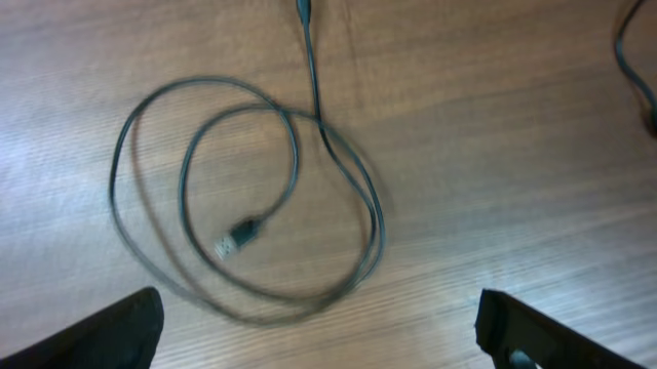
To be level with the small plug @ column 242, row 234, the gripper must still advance 13.5 cm.
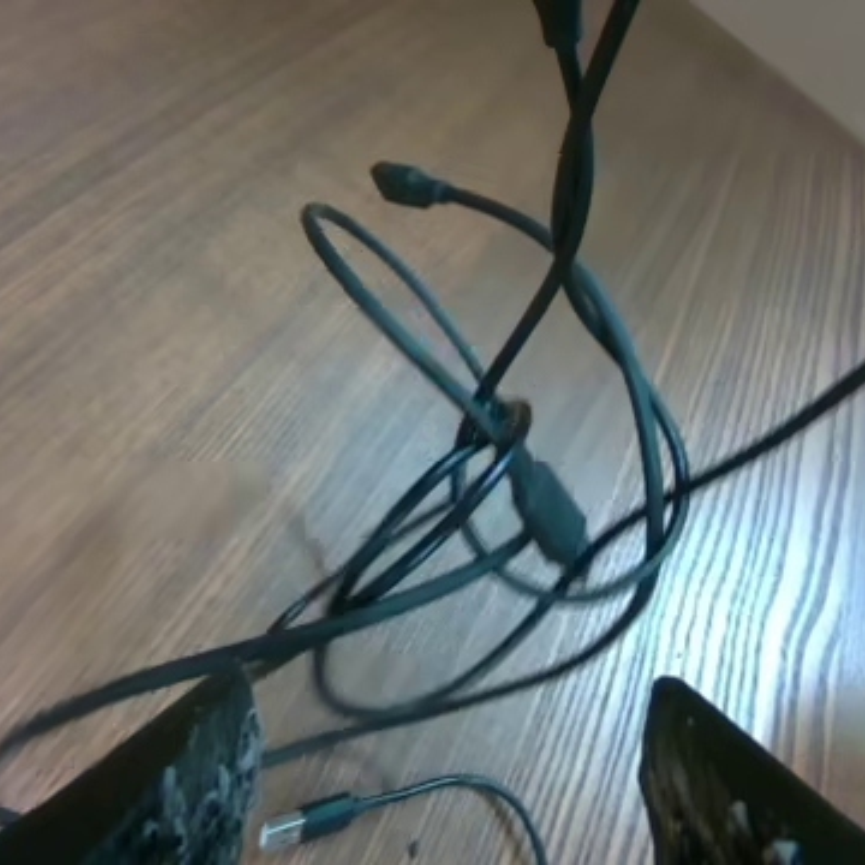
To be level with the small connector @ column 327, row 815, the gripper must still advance 10.4 cm.
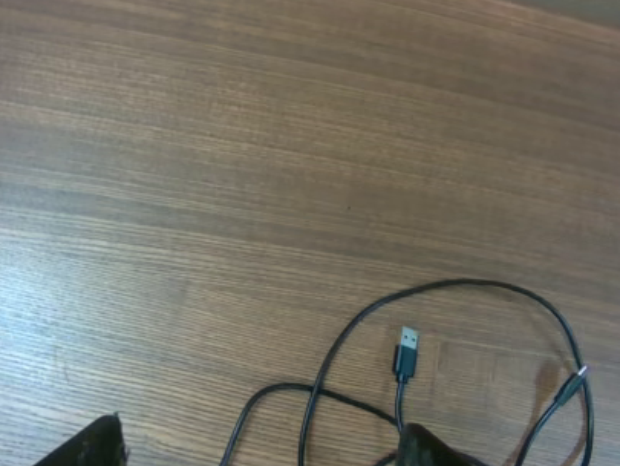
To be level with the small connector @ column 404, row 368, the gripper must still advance 17.7 cm.
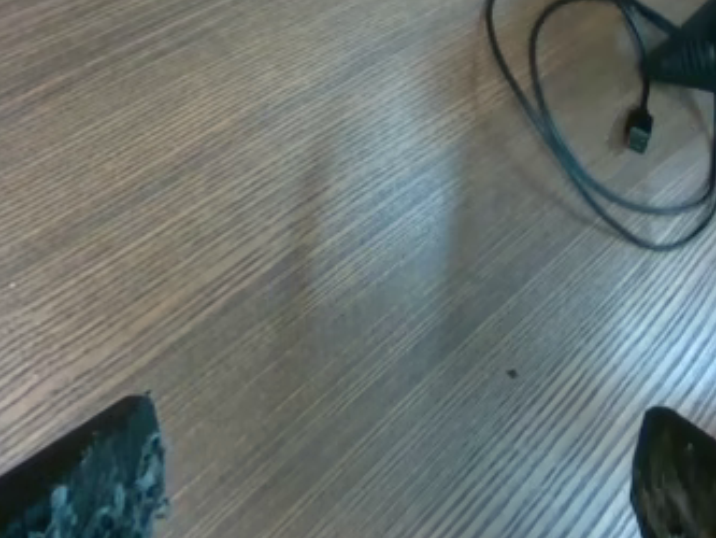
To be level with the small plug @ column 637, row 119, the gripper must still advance 33.2 cm.
